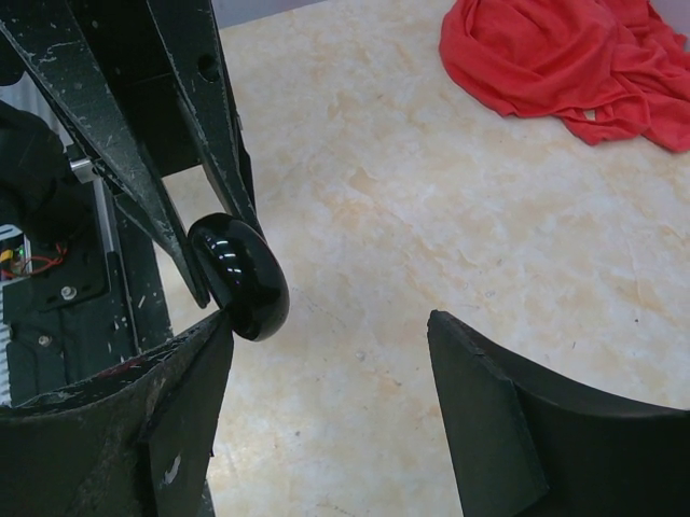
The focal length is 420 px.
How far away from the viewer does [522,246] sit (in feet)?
1.479

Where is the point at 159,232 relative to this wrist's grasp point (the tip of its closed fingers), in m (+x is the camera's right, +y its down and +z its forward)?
(-0.064, -0.031, 0.004)

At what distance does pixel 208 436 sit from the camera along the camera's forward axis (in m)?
0.116

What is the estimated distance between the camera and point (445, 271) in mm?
440

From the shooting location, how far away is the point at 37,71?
0.427ft

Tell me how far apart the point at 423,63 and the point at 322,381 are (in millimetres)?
439

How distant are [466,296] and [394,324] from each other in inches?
3.15

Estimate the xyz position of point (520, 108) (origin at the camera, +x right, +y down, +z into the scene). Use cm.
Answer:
(21.7, -19.0, 51.9)

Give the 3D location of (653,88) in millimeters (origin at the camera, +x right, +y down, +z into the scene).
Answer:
(382, -214, 516)

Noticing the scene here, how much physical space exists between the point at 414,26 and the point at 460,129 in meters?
0.198

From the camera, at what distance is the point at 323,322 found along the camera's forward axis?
41.9cm

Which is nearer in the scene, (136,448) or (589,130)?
(136,448)

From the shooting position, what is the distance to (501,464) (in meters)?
0.084

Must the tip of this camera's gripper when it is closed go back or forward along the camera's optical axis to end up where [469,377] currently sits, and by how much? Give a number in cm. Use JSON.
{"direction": "back", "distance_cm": 4.6}

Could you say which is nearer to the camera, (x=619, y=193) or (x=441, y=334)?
(x=441, y=334)

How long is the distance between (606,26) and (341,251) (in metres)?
0.395

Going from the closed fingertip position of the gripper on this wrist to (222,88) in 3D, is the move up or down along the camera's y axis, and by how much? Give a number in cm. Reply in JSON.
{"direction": "up", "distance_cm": 8.3}

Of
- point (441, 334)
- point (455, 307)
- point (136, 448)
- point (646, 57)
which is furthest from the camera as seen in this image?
point (646, 57)

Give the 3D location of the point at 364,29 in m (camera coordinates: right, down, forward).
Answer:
(0.029, -0.333, 0.601)

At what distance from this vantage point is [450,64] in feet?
1.808

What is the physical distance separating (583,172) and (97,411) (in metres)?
0.545

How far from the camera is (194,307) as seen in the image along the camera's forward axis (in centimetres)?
43.0

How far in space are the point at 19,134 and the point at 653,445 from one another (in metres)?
0.459

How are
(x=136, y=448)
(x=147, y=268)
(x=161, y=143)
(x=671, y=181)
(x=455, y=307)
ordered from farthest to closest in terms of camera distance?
(x=671, y=181)
(x=147, y=268)
(x=455, y=307)
(x=161, y=143)
(x=136, y=448)

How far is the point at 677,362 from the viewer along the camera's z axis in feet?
1.300

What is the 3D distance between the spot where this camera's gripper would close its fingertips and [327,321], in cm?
27.4

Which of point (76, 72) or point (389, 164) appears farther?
point (389, 164)
